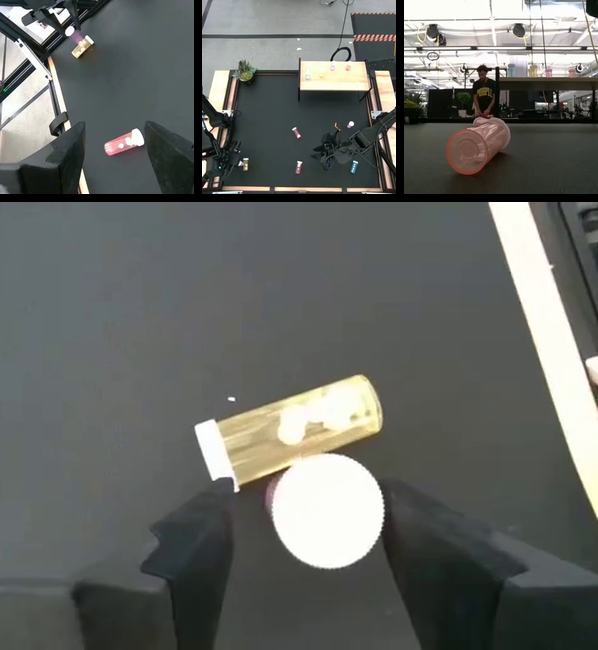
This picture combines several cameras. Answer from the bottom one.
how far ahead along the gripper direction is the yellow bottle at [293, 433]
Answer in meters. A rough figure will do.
0.04 meters
